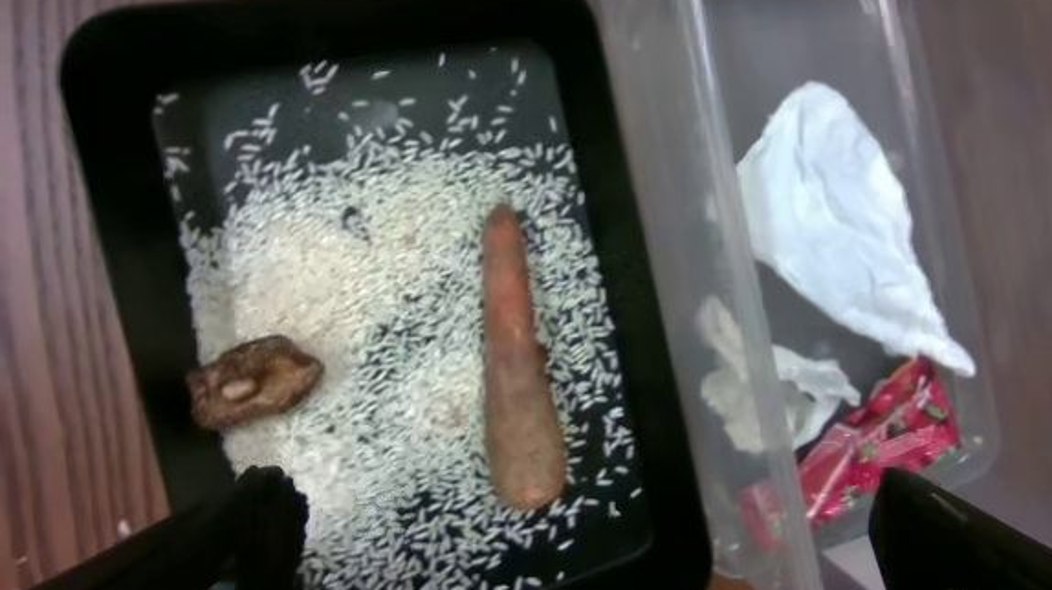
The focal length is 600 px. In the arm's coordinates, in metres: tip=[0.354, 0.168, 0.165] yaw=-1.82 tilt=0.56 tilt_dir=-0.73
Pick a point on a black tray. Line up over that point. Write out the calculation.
Black tray: at (143, 50)
Where the gripper would land: (474, 378)
Gap right in the picture ≈ -0.122 m
Gap up in the picture ≈ 0.124 m
Picture right, in the arm's axes = (cos(yaw), sin(yaw)) = (cos(-1.82), sin(-1.82)) = (-0.247, -0.969)
Picture up, in the arm's axes = (-sin(yaw), cos(yaw)) = (0.969, -0.247)
Move = gap right · picture right + gap up · picture up = -0.122 · (-0.247, -0.969) + 0.124 · (0.969, -0.247) = (0.150, 0.088) m
New position = tip + move = (0.354, 0.168) + (0.150, 0.088) = (0.504, 0.256) m
Length of the move = √(0.150² + 0.088²) = 0.174 m
Lined up already (within 0.02 m)? 0.174 ≥ 0.02, so no
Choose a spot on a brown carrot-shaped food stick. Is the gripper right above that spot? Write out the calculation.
Brown carrot-shaped food stick: at (523, 431)
Where the gripper would land: (474, 378)
Gap right in the picture ≈ 0.016 m
Gap up in the picture ≈ -0.019 m
Picture right, in the arm's axes = (cos(yaw), sin(yaw)) = (cos(-1.82), sin(-1.82)) = (-0.247, -0.969)
Picture up, in the arm's axes = (-sin(yaw), cos(yaw)) = (0.969, -0.247)
Move = gap right · picture right + gap up · picture up = 0.016 · (-0.247, -0.969) + (-0.019) · (0.969, -0.247) = (-0.022, -0.011) m
New position = tip + move = (0.354, 0.168) + (-0.022, -0.011) = (0.332, 0.157) m
Length of the move = √((-0.022)² + (-0.011)²) = 0.025 m
Lined up (within 0.02 m)? 0.025 ≥ 0.02, so no
